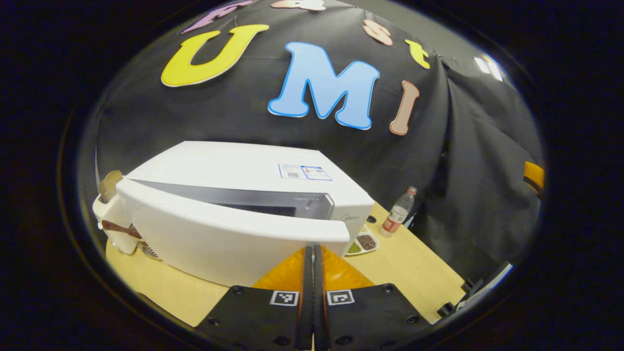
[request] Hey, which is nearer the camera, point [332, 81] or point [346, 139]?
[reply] point [332, 81]
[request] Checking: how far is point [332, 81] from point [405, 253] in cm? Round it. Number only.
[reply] 75
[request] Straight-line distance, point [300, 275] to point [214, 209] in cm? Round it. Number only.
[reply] 10
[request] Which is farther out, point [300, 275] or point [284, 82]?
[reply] point [284, 82]
